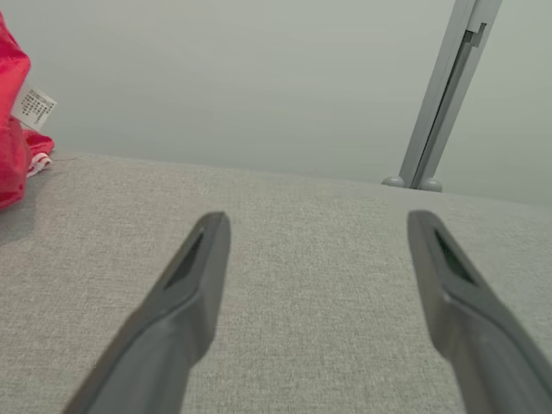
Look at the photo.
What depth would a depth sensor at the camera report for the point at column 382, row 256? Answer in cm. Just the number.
30.7
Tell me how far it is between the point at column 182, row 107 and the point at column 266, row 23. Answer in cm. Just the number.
17.0
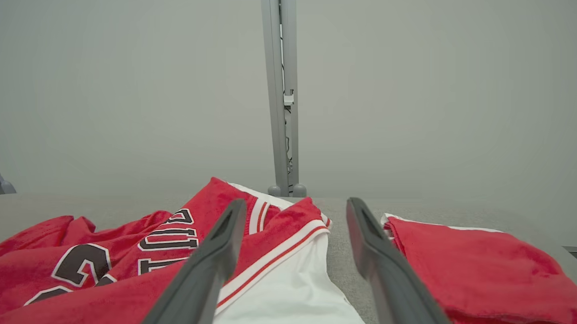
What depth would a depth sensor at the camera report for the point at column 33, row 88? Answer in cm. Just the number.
68.8
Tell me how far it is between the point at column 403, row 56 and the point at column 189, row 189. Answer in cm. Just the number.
66.1
